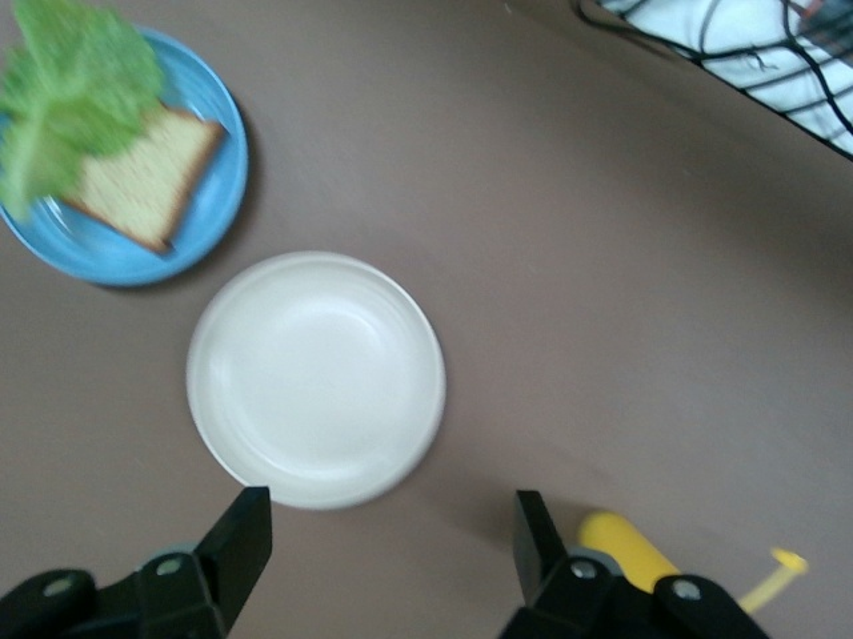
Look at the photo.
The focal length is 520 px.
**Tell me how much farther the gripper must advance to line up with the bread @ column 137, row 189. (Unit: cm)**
Approximately 25.8 centimetres

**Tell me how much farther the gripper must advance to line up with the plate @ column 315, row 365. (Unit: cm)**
Approximately 26.3 centimetres

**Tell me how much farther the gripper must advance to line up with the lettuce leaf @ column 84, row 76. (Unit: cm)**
Approximately 24.2 centimetres

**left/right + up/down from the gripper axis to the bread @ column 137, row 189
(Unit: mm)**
216 millimetres left, then 135 millimetres up

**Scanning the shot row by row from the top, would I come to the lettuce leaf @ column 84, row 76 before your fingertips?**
Yes

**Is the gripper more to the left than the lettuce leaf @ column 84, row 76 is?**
No

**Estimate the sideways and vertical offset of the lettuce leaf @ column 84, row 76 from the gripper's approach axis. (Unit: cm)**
24.1 centimetres left, then 21.5 centimetres up

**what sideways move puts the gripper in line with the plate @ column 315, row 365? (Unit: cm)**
8.1 centimetres left

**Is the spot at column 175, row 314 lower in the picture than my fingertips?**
No

